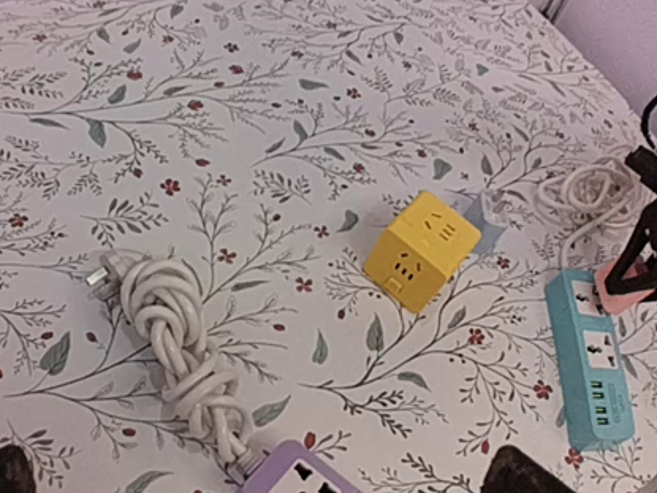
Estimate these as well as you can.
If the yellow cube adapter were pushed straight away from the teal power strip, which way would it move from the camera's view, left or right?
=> Left.
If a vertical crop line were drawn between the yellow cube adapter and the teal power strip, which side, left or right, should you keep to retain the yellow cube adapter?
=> Left.
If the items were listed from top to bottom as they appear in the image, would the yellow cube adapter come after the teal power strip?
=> No.
